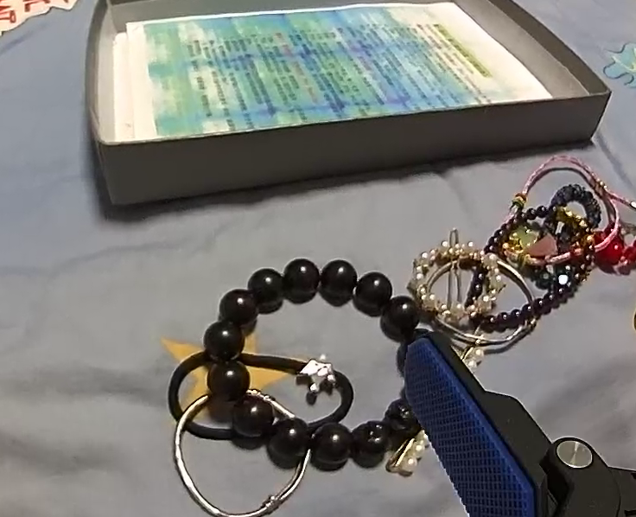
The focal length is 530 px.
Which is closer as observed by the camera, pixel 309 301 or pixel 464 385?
pixel 464 385

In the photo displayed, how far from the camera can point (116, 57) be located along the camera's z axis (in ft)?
1.028

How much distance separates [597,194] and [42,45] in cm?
37.8

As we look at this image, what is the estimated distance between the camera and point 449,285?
0.735 ft

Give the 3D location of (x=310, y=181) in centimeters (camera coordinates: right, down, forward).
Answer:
(-0.3, -3.7, 25.5)

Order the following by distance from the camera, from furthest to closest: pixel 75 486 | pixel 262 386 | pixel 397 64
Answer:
pixel 397 64, pixel 262 386, pixel 75 486

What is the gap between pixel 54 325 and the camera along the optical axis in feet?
0.603

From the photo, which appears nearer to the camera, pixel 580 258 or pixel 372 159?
pixel 580 258

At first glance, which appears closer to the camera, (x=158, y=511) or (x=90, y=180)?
(x=158, y=511)

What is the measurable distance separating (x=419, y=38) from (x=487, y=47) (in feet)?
0.179

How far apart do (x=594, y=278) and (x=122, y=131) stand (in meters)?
0.255

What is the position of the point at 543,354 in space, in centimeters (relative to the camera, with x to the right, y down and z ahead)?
(9.6, 4.1, 20.8)

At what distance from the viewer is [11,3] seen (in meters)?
0.361

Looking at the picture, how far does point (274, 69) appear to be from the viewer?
1.055ft

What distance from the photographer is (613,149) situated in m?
0.305

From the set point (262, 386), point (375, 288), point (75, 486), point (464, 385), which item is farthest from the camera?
point (375, 288)

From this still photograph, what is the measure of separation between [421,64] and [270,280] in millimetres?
213

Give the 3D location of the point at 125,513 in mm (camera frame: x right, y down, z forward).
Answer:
(-58, 86, 154)

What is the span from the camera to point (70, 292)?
7.72 inches

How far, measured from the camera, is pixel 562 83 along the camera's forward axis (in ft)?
1.060

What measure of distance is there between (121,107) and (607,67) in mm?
386

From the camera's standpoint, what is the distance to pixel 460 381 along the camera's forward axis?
98mm

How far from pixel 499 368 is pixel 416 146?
0.379 feet
